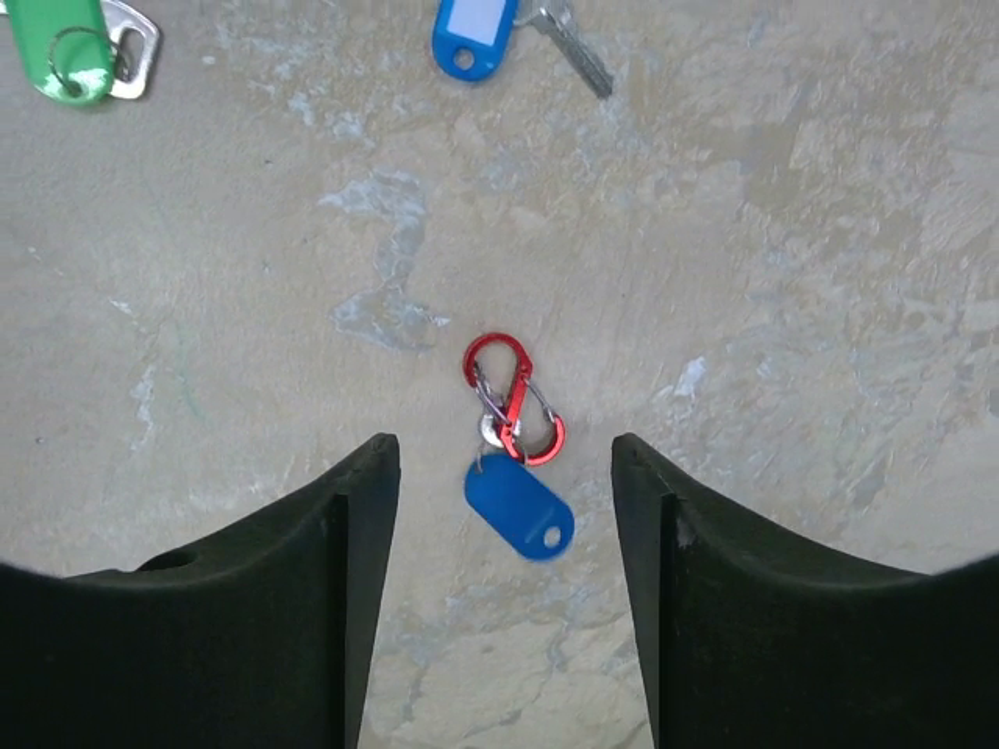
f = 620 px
Query: Say the depth of the loose blue-tagged key at (476,35). Answer in cm.
Result: Approx. 18 cm
Query: The green-tagged key at (63,47) within 10 cm of the fingers' ends? Answer yes or no.
Result: No
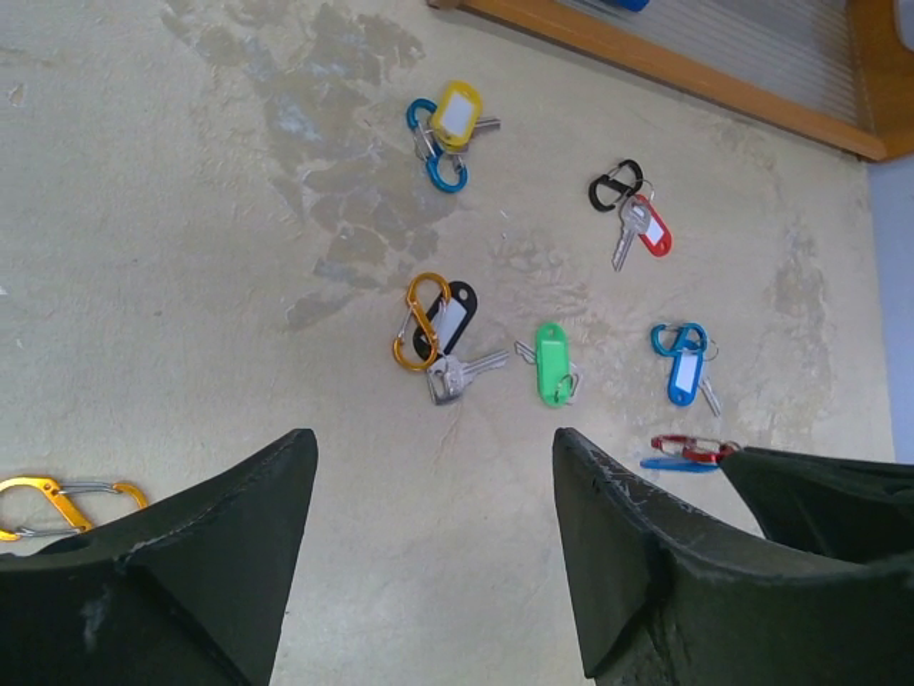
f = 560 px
Query: Say the depth of the blue-tagged key at (686,375). Answer in cm.
Result: Approx. 38 cm
Query: The spare orange clip within 8.3 cm of the fingers' ends? Answer yes or no.
Result: No
